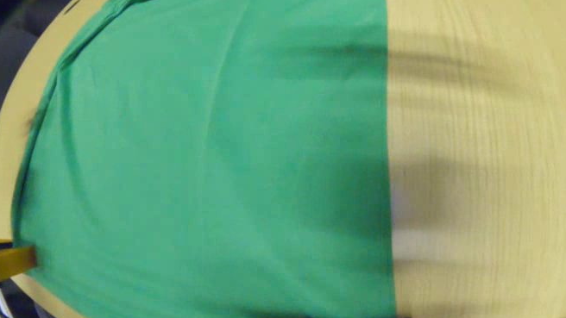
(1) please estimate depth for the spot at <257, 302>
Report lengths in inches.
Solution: Its depth is about 4.9 inches.
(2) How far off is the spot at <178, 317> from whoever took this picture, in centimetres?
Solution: About 13.3 centimetres from the camera.
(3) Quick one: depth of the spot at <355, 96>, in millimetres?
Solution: 133 millimetres.
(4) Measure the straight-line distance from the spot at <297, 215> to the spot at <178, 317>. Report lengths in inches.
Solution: About 4.1 inches.
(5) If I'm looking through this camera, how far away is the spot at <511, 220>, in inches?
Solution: It's roughly 3.9 inches from the lens.
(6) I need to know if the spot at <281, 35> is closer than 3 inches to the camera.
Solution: No.
